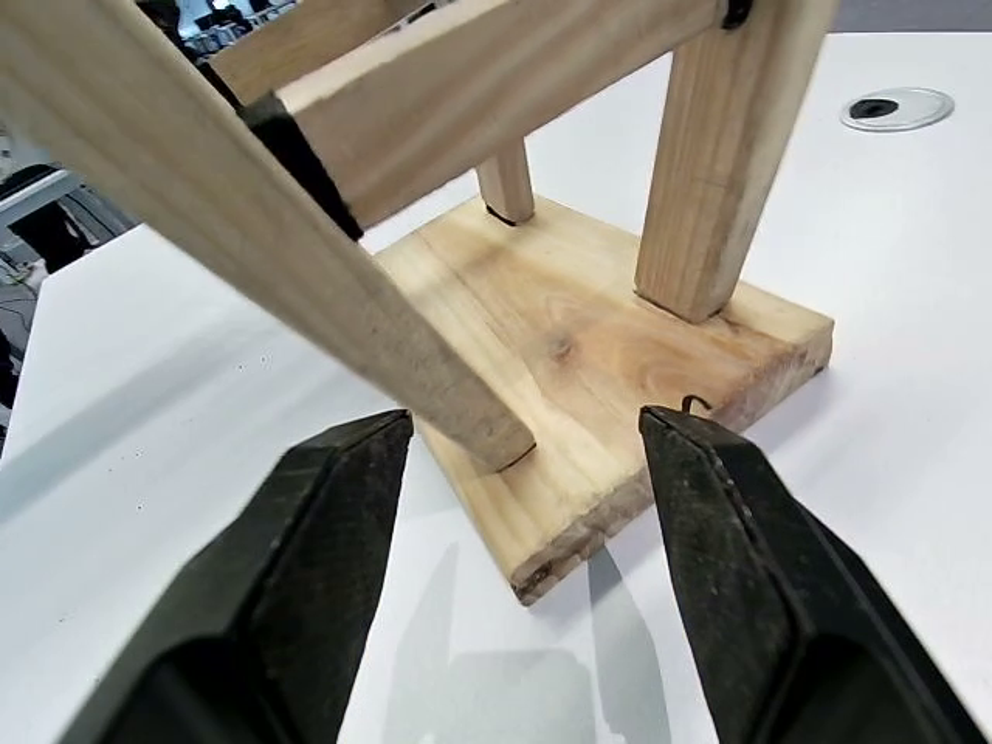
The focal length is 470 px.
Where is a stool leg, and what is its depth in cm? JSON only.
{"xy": [738, 81], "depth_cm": 12.1}
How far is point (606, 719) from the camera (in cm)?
12.8
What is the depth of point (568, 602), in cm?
15.2
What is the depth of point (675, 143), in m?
0.145
